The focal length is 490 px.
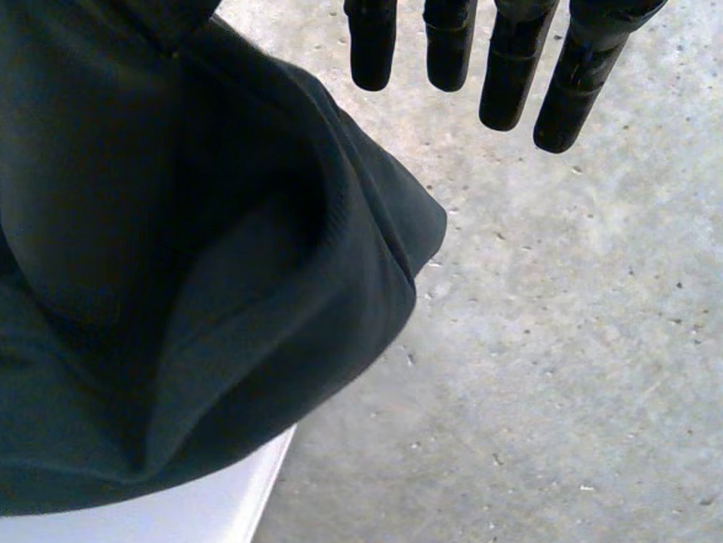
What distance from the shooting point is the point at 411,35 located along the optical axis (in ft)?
1.509

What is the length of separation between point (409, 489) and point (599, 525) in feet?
0.775

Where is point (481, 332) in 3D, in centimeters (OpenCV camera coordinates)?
(13.4, 6.8, 54.7)

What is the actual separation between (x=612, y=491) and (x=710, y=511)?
4.36 inches

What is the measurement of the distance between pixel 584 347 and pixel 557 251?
0.116 metres

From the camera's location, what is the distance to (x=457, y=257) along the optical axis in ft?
1.719

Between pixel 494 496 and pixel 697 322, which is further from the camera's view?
pixel 494 496

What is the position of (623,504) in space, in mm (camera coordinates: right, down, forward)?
(317, 281, 594)

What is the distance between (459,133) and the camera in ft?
1.588

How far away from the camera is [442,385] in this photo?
22.61 inches

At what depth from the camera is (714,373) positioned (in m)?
0.529

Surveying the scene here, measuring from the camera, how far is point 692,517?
0.588 meters

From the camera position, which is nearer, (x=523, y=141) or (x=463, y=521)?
(x=523, y=141)

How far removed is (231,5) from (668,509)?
0.747 m

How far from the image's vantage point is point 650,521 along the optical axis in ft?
1.959

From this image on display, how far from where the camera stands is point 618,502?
1.950 ft

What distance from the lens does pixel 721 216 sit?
1.569 feet

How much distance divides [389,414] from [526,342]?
184 millimetres

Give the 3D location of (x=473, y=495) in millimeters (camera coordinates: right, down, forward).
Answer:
(140, 282, 618)

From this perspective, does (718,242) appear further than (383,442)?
No

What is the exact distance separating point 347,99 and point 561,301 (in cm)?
31.1
